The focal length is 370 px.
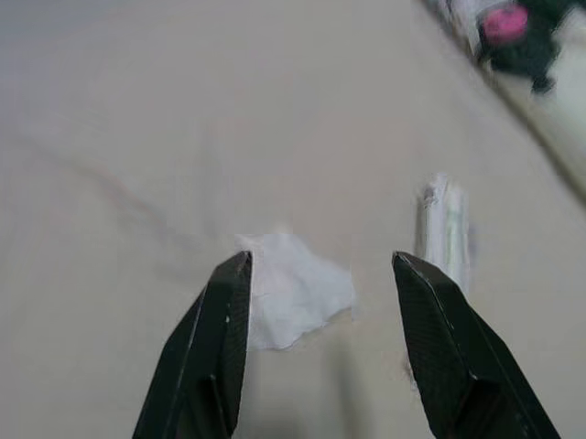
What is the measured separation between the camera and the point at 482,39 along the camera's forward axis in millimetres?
384

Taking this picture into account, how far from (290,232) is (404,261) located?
0.169 metres

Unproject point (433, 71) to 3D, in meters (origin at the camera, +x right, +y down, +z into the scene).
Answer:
(0.150, -0.154, 0.398)

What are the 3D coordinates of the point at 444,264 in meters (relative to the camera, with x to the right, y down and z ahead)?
(0.095, 0.032, 0.233)

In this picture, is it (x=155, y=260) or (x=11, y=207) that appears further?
(x=11, y=207)

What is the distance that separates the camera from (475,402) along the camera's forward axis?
68mm

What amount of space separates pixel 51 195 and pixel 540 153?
420 millimetres

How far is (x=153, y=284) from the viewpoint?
25.5cm

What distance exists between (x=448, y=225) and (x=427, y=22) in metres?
0.348

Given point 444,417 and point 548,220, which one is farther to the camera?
point 548,220

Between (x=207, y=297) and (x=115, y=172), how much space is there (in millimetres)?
298

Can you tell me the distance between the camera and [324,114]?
14.43 inches

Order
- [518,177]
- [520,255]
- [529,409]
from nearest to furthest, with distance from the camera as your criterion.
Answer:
[529,409] → [520,255] → [518,177]

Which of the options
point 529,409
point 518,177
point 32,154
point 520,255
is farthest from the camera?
point 32,154

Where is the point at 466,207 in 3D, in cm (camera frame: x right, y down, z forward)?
(12.7, -0.5, 27.2)

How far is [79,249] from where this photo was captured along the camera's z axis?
281mm

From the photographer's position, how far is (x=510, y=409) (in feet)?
0.202

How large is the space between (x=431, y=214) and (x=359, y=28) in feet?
1.088

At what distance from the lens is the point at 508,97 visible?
0.348m

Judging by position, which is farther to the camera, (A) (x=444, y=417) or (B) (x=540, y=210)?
(B) (x=540, y=210)

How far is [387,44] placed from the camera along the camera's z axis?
44.9 cm

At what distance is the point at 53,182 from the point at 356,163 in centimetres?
27.4

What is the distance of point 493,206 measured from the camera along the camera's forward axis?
271 mm
